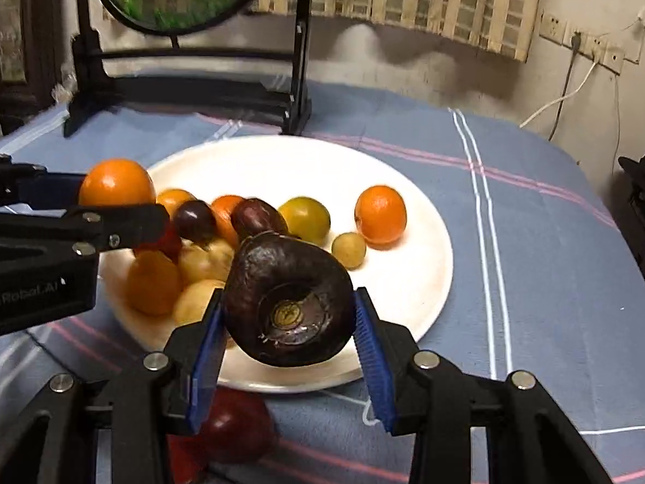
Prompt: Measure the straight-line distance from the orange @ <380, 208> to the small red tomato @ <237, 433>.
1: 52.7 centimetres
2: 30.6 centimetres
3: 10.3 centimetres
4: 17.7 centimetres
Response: 4

